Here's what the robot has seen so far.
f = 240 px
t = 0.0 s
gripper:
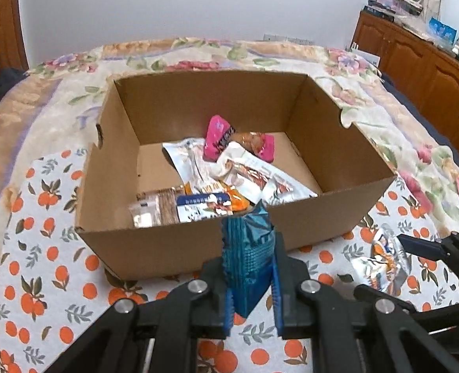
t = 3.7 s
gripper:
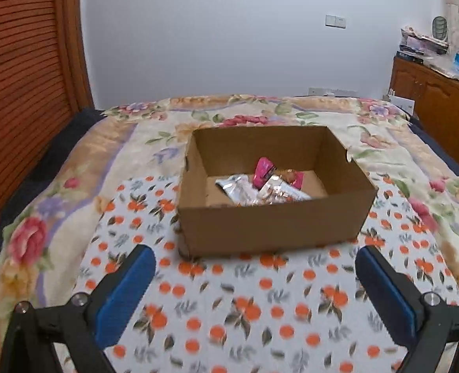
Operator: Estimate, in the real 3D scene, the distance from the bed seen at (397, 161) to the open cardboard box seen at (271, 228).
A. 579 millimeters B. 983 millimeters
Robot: A. 579 millimeters
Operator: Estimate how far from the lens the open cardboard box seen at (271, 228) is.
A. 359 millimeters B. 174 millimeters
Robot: A. 359 millimeters
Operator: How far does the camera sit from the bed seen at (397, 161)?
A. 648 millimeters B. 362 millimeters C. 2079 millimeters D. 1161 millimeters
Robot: A. 648 millimeters
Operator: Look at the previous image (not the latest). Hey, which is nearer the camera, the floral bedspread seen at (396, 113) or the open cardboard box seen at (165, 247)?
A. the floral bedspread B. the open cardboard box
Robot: B. the open cardboard box
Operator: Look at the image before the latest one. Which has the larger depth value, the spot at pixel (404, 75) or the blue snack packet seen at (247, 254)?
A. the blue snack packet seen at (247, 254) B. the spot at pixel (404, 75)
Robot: B. the spot at pixel (404, 75)
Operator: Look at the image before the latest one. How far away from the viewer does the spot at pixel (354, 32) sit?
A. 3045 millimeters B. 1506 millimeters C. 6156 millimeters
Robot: B. 1506 millimeters
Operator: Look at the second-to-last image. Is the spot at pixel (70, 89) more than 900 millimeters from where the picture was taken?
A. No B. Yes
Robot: A. No
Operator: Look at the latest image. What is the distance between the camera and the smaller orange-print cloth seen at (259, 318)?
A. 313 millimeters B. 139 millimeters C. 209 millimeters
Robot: A. 313 millimeters
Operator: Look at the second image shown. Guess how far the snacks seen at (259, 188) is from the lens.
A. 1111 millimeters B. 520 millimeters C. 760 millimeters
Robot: B. 520 millimeters
